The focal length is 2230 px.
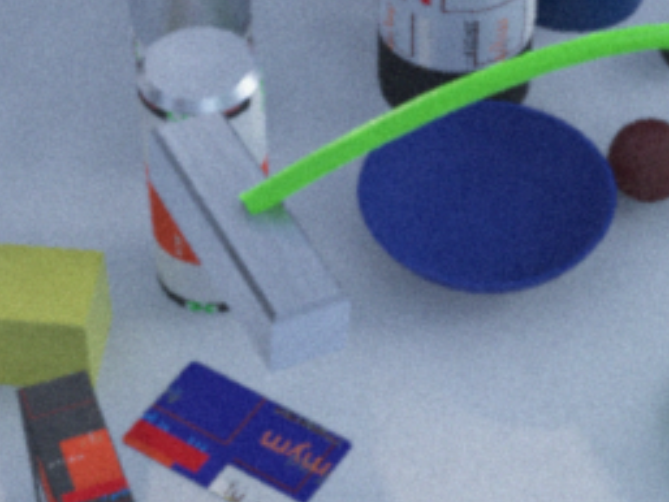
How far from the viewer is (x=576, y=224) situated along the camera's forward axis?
1.028 meters

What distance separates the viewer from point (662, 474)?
0.946 m

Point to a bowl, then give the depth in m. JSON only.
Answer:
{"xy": [488, 198], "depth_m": 1.050}

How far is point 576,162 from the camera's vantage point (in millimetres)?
1042

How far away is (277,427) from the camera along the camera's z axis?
965 mm

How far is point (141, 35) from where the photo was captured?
101.5 centimetres
